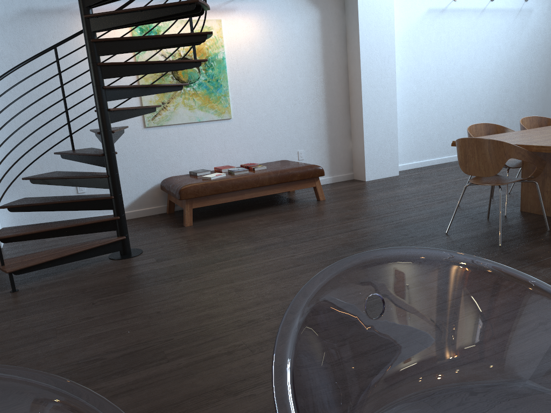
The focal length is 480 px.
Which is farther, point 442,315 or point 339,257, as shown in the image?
point 339,257

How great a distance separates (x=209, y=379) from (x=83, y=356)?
2.60 feet

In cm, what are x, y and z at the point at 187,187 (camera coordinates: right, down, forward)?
(-94, -20, 508)

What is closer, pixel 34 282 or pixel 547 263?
pixel 547 263

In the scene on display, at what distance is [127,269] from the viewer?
393 centimetres

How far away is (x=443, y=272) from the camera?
2.51 feet

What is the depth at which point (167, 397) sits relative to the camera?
214 cm

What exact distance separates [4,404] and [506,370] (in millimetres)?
686

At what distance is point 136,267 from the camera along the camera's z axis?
3953 millimetres

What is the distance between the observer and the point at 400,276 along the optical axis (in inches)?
29.7

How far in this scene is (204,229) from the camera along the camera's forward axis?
16.2 feet

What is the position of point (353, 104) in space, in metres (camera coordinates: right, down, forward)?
(1.10, -1.46, 6.78)

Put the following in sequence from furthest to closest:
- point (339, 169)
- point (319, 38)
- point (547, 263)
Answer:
point (339, 169) > point (319, 38) > point (547, 263)

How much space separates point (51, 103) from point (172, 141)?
138cm

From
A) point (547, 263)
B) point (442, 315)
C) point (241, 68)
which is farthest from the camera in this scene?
point (241, 68)

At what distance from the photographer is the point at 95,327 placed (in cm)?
290

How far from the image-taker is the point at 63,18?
16.8ft

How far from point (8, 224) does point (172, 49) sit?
269cm

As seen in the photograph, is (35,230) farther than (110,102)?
No

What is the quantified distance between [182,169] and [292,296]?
10.8 ft

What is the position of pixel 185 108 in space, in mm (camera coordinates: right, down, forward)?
(-1094, -1192, 5826)

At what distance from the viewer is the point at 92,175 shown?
4237 millimetres

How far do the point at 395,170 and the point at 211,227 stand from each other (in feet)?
10.6
